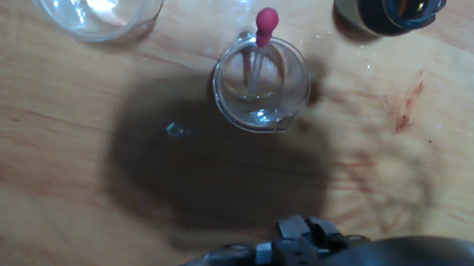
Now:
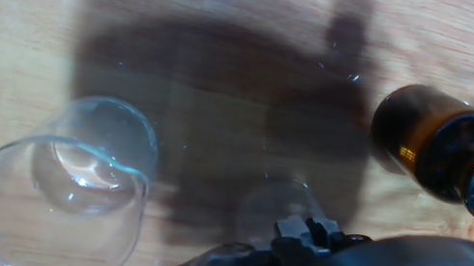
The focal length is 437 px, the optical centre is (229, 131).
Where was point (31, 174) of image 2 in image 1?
[61, 5]
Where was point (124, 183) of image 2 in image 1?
[134, 23]
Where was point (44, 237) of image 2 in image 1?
[65, 63]
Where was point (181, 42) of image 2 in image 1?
out of view
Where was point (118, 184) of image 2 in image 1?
[129, 23]
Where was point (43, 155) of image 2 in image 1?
out of view
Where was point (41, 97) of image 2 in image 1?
out of view
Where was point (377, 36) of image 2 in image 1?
out of view
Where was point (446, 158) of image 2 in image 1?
out of view
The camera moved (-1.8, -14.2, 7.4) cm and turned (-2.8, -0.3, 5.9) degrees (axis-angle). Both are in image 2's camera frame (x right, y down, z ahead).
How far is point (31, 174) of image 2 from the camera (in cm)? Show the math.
Same point in image 1: (61, 5)
Lens distortion: small
Without the rotation = (61, 5) rotated by (2.8, 0.3, -5.9) degrees = (48, 0)
Shift in y = 0 − 174 = -174 px
Pixels from centre = 0 − 131 = -131 px
Depth = (focal length × move down − pixels from centre × move ahead) / shift = (437 × (-14.2) − (-131) × 7.4) / (-174) = (-6205.4 − (-969.4)) / (-174) = -5236 / (-174) = 30.1 cm
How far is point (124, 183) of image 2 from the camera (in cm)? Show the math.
Same point in image 1: (134, 23)
Lens distortion: small
Without the rotation = (134, 23) rotated by (2.8, 0.3, -5.9) degrees = (123, 11)
Shift in y = 11 − 183 = -172 px
Pixels from centre = 11 − 131 = -120 px
Depth = (focal length × move down − pixels from centre × move ahead) / shift = (437 × (-14.2) − (-120) × 7.4) / (-172) = (-6205.4 − (-888)) / (-172) = -5317.4 / (-172) = 30.9 cm
